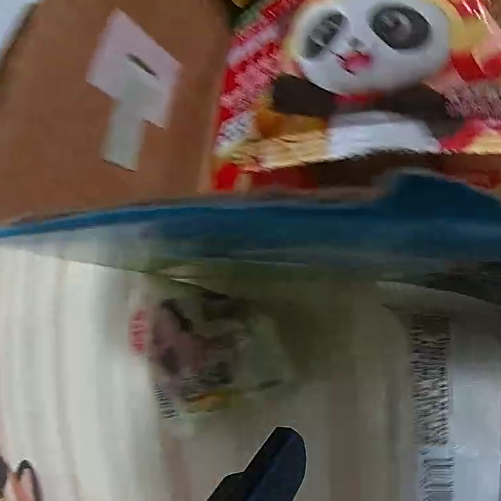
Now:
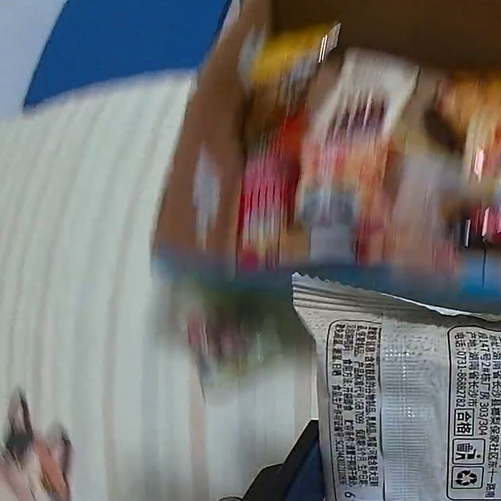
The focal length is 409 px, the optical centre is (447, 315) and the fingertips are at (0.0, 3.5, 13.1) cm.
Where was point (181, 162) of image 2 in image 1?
[51, 28]
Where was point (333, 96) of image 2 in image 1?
out of view
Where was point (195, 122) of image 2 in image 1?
out of view
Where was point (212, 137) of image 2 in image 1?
out of view
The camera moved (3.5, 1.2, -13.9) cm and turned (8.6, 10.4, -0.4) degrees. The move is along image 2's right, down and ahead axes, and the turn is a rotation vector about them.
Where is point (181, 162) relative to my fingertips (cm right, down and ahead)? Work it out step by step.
Same point in image 1: (51, 28)
Lens distortion: too large to triangulate
Depth ≈ 17.4 cm
Right of the camera ≈ -14.3 cm
Down from the camera ≈ -8.2 cm
From the fingertips = (right, down, depth) − fingertips = (-14.3, -8.2, 17.4) − (0.0, 3.5, 13.1) = (-14.3, -11.7, 4.3) cm
Is that point where the fingertips would close? no
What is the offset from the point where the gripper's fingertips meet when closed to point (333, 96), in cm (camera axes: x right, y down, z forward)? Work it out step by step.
Same point in image 1: out of view, so can't triangulate
Depth ≈ 26.8 cm
Right of the camera ≈ -8.6 cm
Down from the camera ≈ -16.5 cm
From the fingertips = (right, down, depth) − fingertips = (-8.6, -16.5, 26.8) − (0.0, 3.5, 13.1) = (-8.6, -20.0, 13.7) cm
Is that point where the fingertips would close? no
